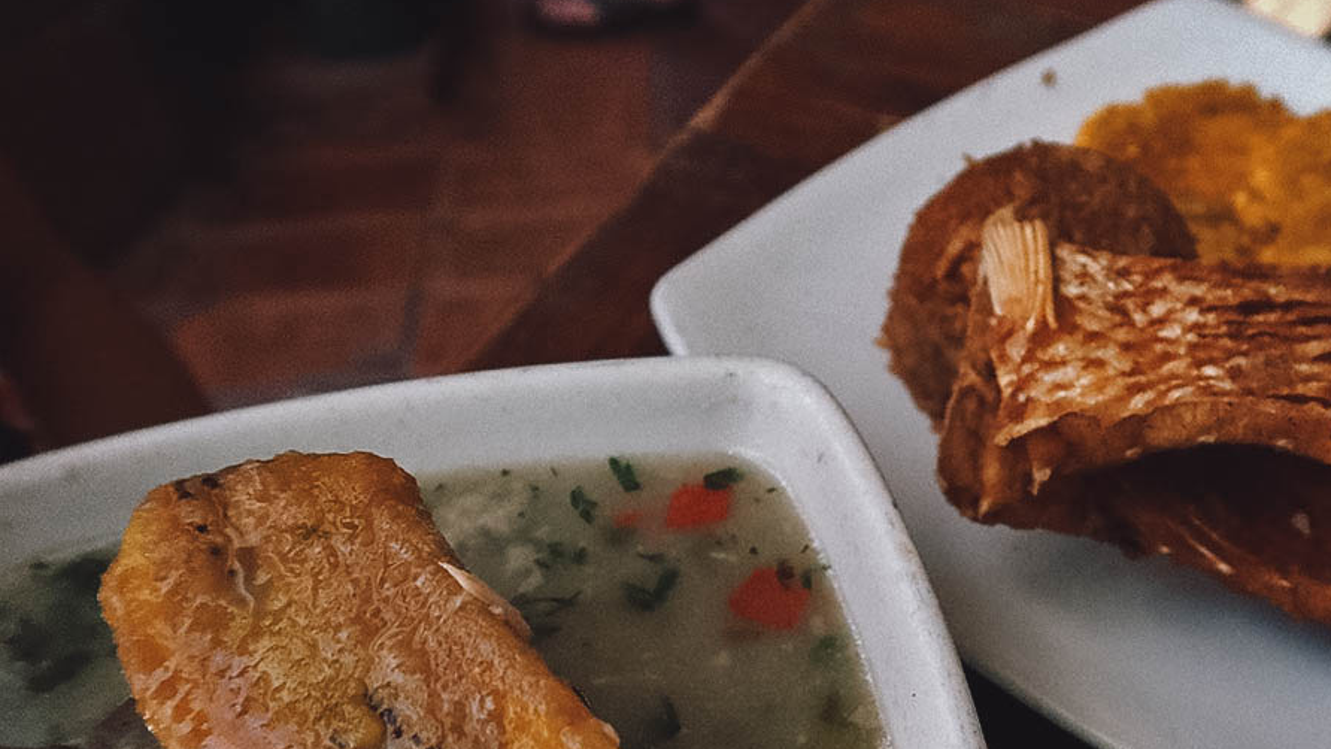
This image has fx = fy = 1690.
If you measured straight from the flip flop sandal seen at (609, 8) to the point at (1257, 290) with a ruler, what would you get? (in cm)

About 118.2 cm

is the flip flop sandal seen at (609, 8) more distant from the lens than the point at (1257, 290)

Yes

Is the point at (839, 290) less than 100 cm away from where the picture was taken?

Yes

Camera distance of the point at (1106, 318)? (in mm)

About 663 mm

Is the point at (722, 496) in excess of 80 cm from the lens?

No

